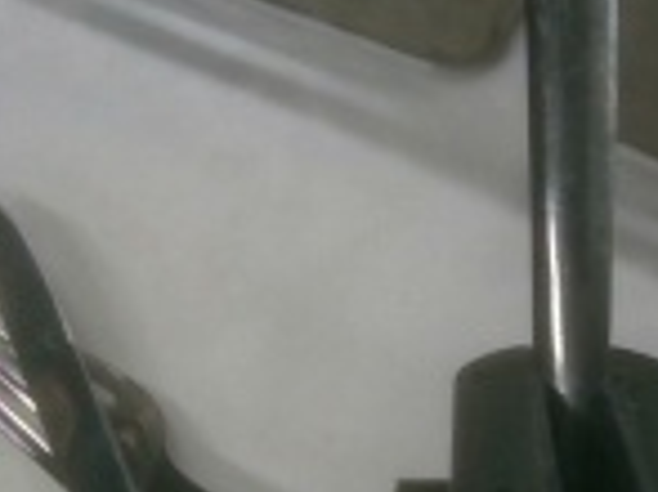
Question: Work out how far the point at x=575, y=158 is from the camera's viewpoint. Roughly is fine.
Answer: 8 cm.

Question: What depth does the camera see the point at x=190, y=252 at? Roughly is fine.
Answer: 22 cm.

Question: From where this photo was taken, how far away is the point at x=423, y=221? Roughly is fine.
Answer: 21 cm.

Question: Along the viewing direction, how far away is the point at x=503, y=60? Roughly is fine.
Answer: 23 cm.

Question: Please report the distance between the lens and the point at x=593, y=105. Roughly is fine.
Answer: 8 cm.

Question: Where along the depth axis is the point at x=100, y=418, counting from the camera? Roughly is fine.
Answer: 19 cm.

